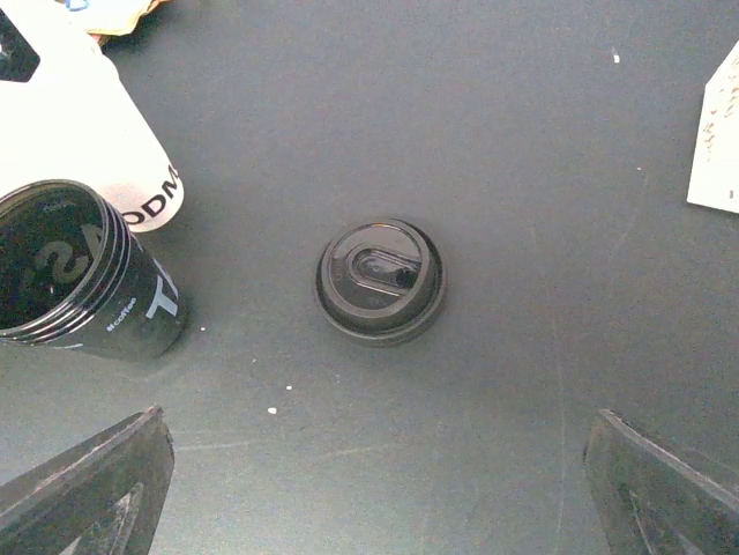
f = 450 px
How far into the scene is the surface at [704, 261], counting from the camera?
Approx. 28.8 cm

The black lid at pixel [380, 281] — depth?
Approx. 28.4 cm

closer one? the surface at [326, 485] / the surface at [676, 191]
The surface at [326, 485]

